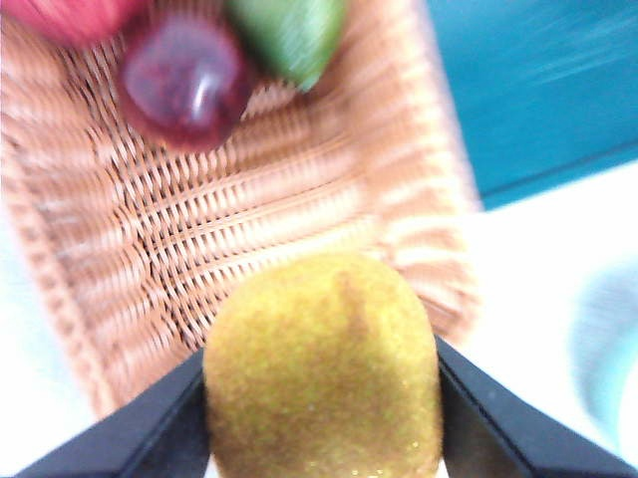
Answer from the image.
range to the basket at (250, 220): 10 inches
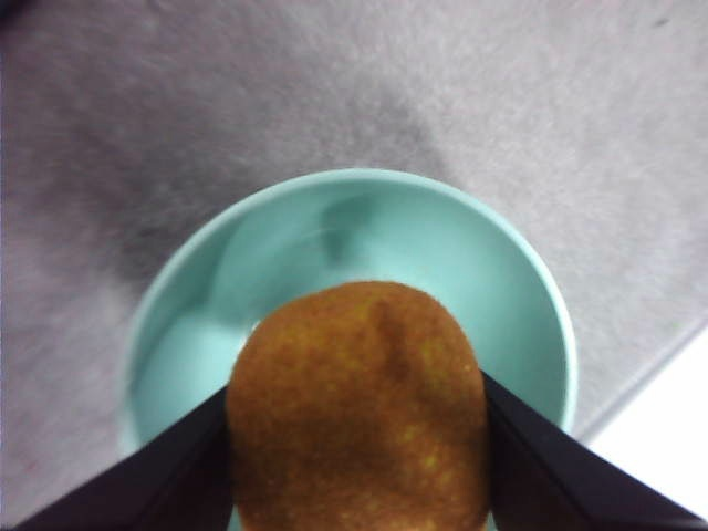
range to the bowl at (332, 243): 7 inches
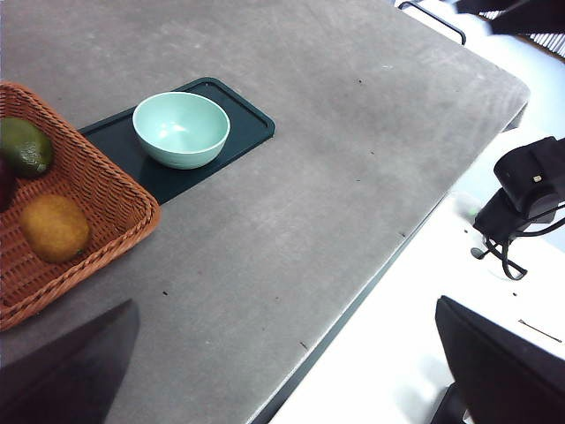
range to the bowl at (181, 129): 23 inches
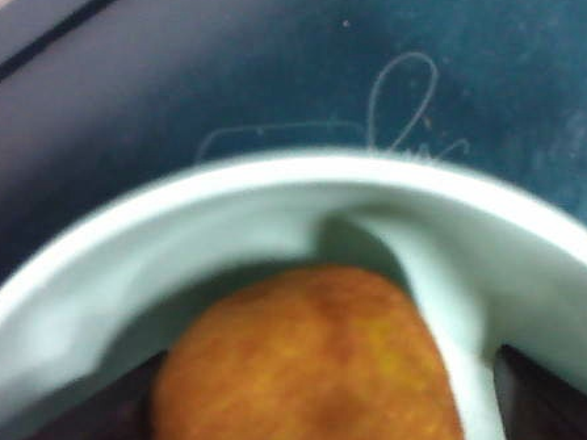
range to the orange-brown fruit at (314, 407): 3 inches
